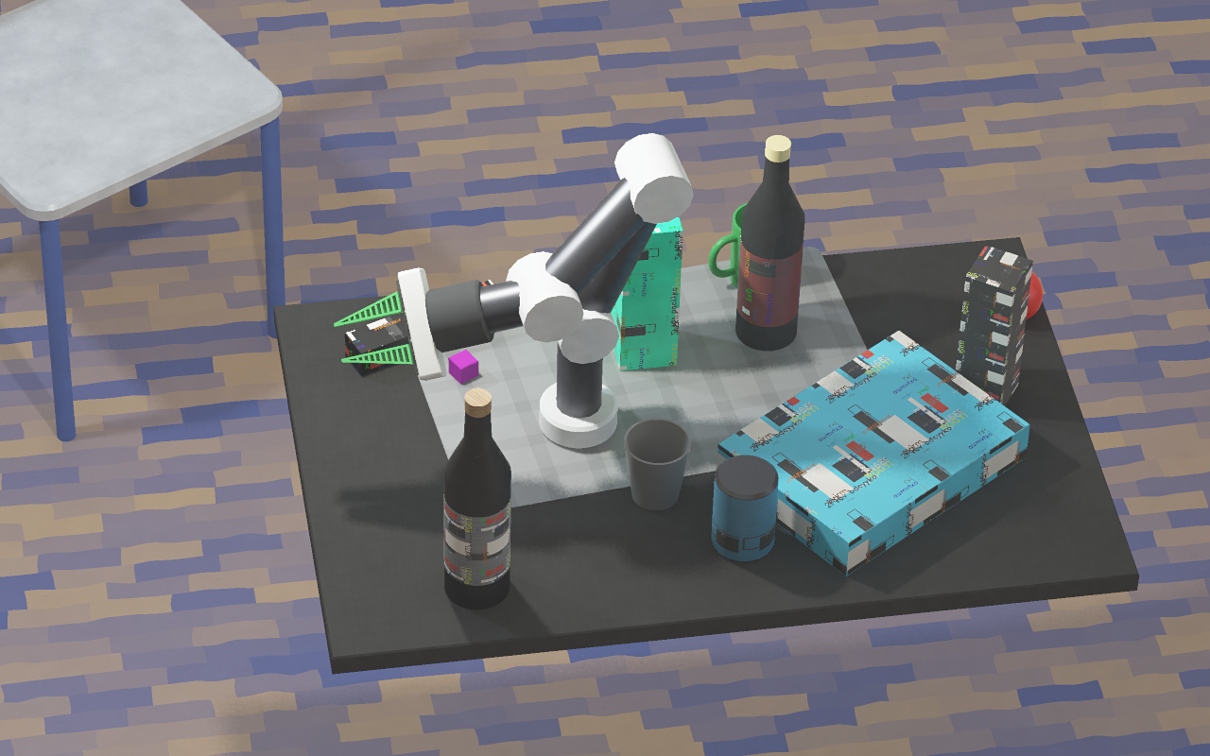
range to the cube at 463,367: 17.5 feet
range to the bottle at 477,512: 16.3 feet
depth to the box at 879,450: 17.1 feet
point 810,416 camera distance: 17.2 feet
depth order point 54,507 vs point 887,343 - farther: point 54,507
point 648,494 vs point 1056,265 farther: point 1056,265
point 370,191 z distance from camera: 22.8 feet
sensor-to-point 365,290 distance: 22.3 feet
